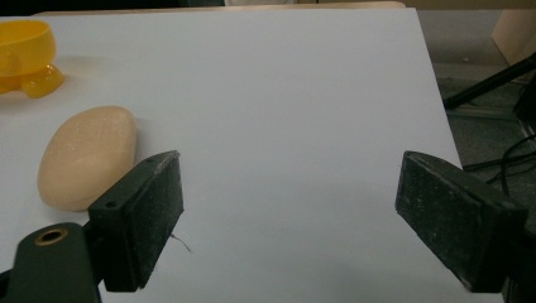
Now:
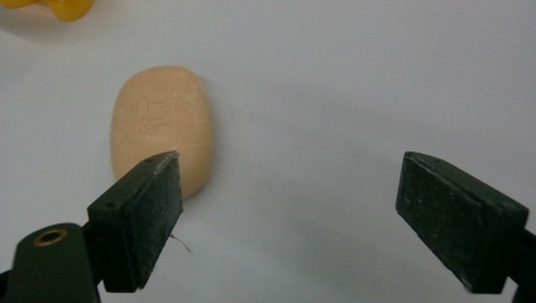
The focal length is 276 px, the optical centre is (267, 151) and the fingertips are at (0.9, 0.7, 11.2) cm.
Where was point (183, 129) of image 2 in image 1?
[105, 141]
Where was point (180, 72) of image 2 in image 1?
[113, 107]
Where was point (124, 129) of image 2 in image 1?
[55, 148]
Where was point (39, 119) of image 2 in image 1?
out of view
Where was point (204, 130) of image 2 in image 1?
[125, 141]
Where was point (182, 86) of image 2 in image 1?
[112, 114]
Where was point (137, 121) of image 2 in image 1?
[66, 141]
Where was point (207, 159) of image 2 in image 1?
[125, 164]
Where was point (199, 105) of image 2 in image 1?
[124, 125]
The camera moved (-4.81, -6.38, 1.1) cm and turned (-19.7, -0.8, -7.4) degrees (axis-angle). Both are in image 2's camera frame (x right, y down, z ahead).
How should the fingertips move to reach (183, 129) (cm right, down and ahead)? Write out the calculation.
Same point in image 1: (105, 141)
Lens distortion: small
With the camera's turn undone = (105, 141) rotated by (19.7, 0.8, 7.4) degrees = (105, 18)
Parallax in y = 18 − 129 = -111 px
Pixels from centre = 18 − 151 = -133 px
Depth = (focal length × move down − pixels from centre × move ahead) ÷ parallax = (276 × (-6.38) − (-133) × 1.1) ÷ (-111) = (-1760.88 − (-146.3)) ÷ (-111) = -1614.58 ÷ (-111) = 14.5 cm
Right of the camera = (x − centre x) × depth ÷ focal length = (183 − 267) × 14.5 ÷ 276 = -4.4 cm
Down from the camera = (y − centre y) × depth ÷ focal length = (129 − 151) × 14.5 ÷ 276 = -1.2 cm
From the fingertips = (right, down, depth) − fingertips = (-4.4, -1.2, 14.5) − (0.9, 0.7, 11.2) = (-5.3, -1.9, 3.3) cm
Would the fingertips close on that exact spot? no
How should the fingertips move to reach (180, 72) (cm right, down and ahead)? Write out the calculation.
Same point in image 1: (113, 107)
Lens distortion: small
With the camera's turn undone = (113, 107) rotated by (19.7, 0.8, 7.4) degrees = (111, -23)
Parallax in y = -23 − 72 = -95 px
Pixels from centre = -23 − 151 = -174 px
Depth = (focal length × move down − pixels from centre × move ahead) ÷ parallax = (276 × (-6.38) − (-174) × 1.1) ÷ (-95) = (-1760.88 − (-191.4)) ÷ (-95) = -1569.48 ÷ (-95) = 16.5 cm
Right of the camera = (x − centre x) × depth ÷ focal length = (180 − 267) × 16.5 ÷ 276 = -5.2 cm
Down from the camera = (y − centre y) × depth ÷ focal length = (72 − 151) × 16.5 ÷ 276 = -4.7 cm
From the fingertips = (right, down, depth) − fingertips = (-5.2, -4.7, 16.5) − (0.9, 0.7, 11.2) = (-6.1, -5.4, 5.3) cm
Would the fingertips close on that exact spot? no
